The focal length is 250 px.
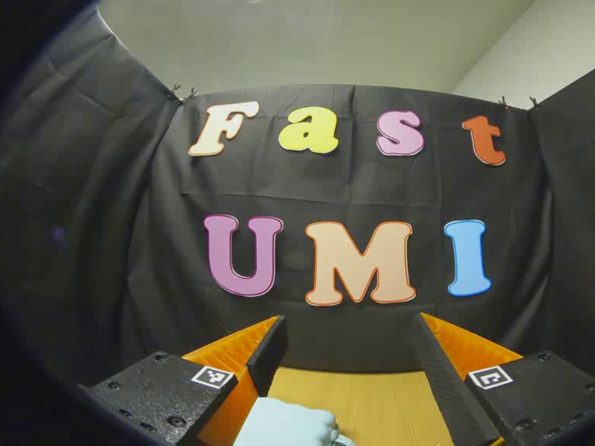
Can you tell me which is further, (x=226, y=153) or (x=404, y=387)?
(x=226, y=153)

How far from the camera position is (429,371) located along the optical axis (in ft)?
0.301

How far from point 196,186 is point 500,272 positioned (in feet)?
3.767

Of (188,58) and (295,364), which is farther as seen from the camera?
(188,58)

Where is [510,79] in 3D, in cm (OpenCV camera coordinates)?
(165.4, -136.1, 109.6)

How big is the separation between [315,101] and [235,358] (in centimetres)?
107.3

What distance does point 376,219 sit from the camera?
29.43 inches

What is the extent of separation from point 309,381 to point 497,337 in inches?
26.60

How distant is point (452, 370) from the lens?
0.227 feet

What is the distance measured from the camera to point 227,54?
1.962 metres

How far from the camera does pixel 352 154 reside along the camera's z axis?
32.74 inches

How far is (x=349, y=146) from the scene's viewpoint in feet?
2.758

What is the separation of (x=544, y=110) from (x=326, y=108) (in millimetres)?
1209

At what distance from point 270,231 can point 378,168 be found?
43.9 cm

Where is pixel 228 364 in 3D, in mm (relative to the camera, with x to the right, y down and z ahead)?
(-36, 72, 92)

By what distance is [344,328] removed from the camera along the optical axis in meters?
0.711

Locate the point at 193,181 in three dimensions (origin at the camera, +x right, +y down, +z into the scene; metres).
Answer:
(-0.412, -0.175, 0.890)

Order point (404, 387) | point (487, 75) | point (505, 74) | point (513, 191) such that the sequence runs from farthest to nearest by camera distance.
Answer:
point (487, 75) > point (505, 74) > point (513, 191) > point (404, 387)

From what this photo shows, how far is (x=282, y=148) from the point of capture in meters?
0.884

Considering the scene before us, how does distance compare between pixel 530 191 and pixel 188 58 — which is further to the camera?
pixel 188 58

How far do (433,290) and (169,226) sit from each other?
96.5 centimetres

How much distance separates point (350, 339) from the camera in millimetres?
704

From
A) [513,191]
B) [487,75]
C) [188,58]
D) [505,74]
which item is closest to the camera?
[513,191]
